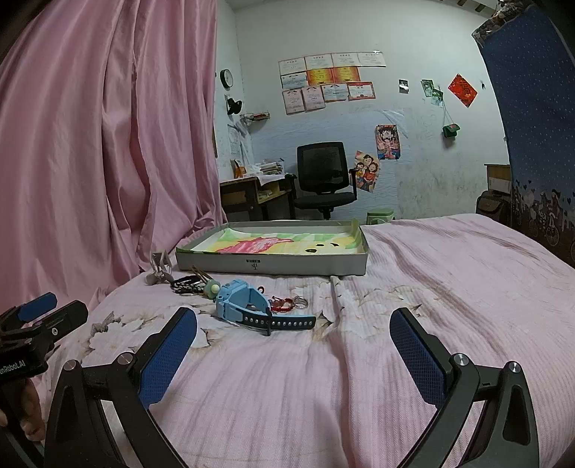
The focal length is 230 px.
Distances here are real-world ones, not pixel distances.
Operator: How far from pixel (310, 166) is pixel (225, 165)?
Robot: 77 centimeters
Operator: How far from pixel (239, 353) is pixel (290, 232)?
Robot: 44 centimeters
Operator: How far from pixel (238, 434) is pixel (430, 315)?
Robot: 22 centimeters
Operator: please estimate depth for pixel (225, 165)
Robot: 172 centimeters
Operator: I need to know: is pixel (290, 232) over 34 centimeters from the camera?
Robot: Yes
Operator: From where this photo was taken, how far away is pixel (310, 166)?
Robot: 204 centimeters
